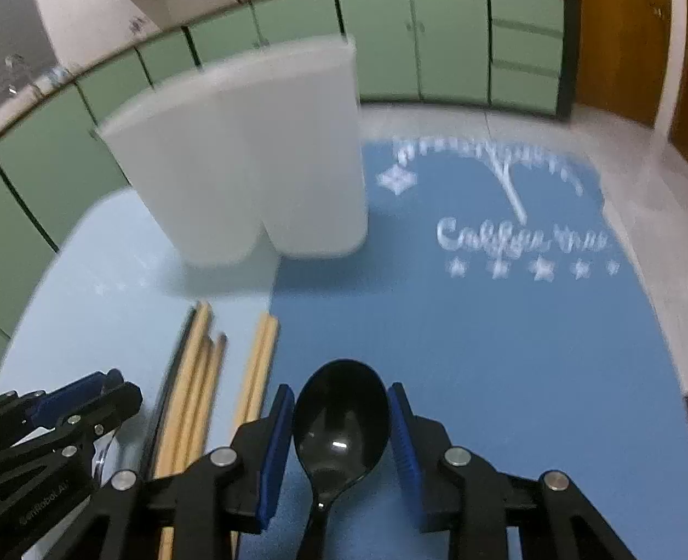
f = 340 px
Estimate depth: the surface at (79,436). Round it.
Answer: Approximately 9 cm.
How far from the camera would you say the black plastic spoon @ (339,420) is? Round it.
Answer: Approximately 11 cm.
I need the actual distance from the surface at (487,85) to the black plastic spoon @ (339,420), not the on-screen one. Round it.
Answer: Approximately 184 cm.
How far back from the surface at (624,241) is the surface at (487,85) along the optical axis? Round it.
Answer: Approximately 57 cm.
